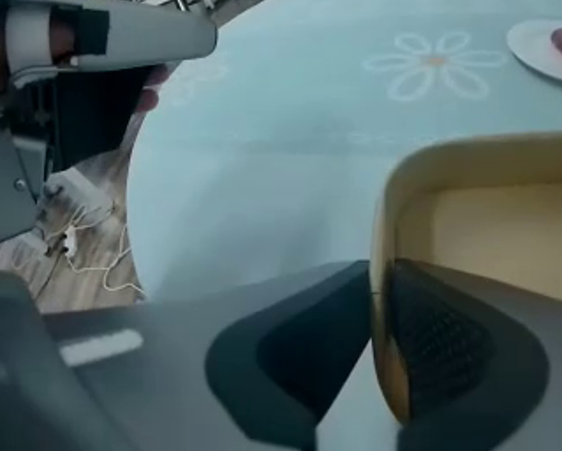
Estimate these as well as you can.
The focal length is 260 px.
Input: Tell me how far into the scene the table located at (284, 115) sits, measured from the camera.
Output: 10.1 inches
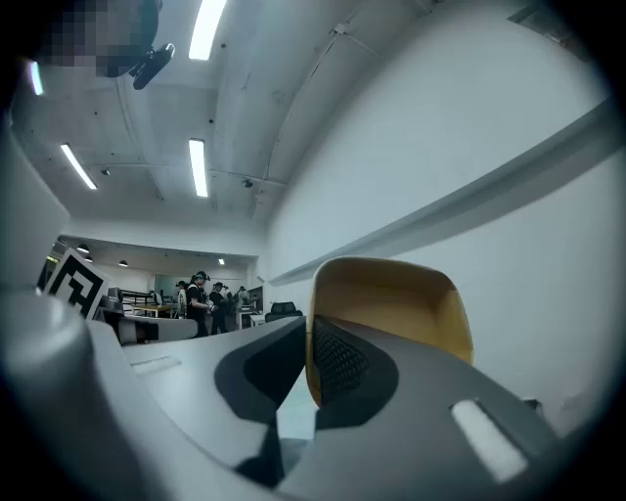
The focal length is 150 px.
Input: Tell me how far into the scene the spot at (240, 254) sits, measured from the camera.
Output: 130.4 inches
